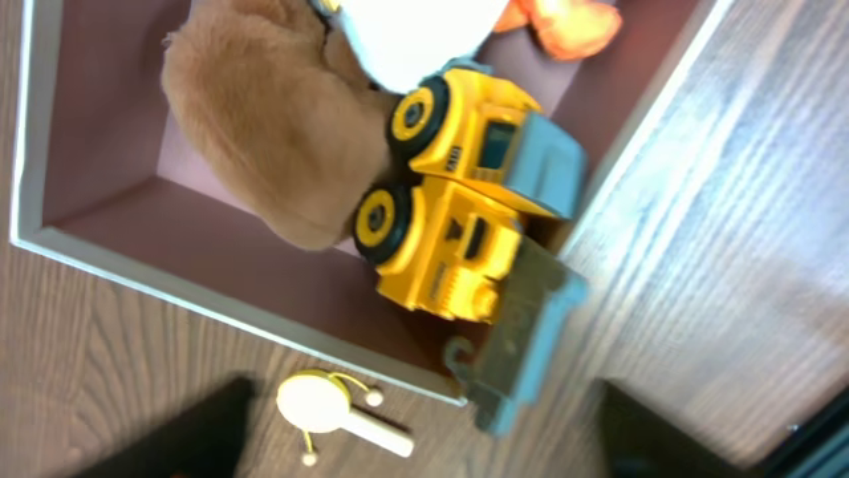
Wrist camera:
Query: what move, relative to the hand itself, reaches the yellow toy truck @ column 494, row 159
(Unit: cm)
Result: right by 2.3 cm, up by 3.3 cm, forward by 6.9 cm
Query: How much lateral travel brings the tool tip in line with the brown plush? (Unit: cm)
Result: left by 5.3 cm
Query: How far does the arm still need to advance before the fingertips are even with the brown plush? (Unit: cm)
Result: 9.2 cm
